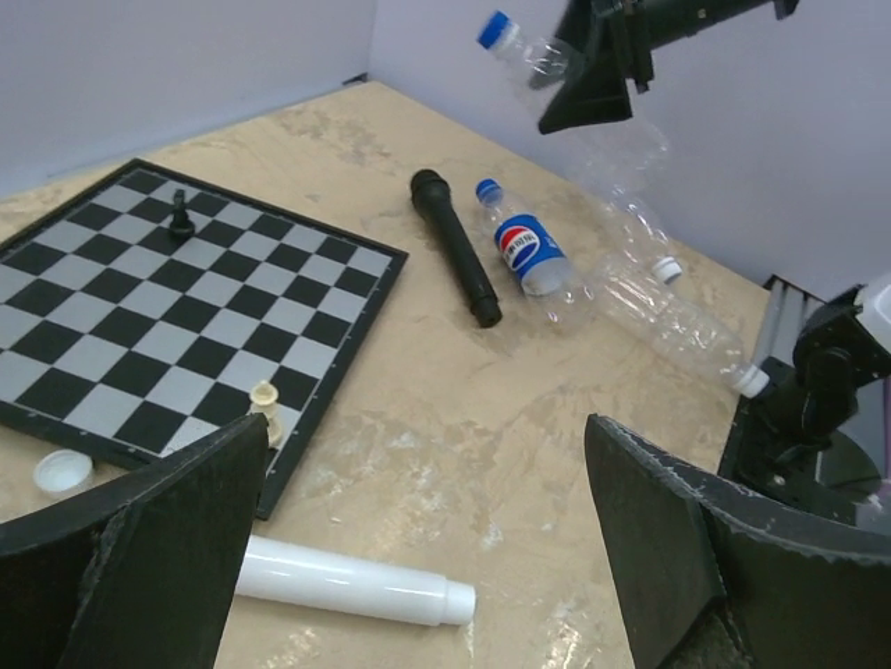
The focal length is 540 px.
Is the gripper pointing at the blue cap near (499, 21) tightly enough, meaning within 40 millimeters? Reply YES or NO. NO.
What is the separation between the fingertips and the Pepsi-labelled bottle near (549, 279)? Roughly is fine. Something like 449 millimeters.
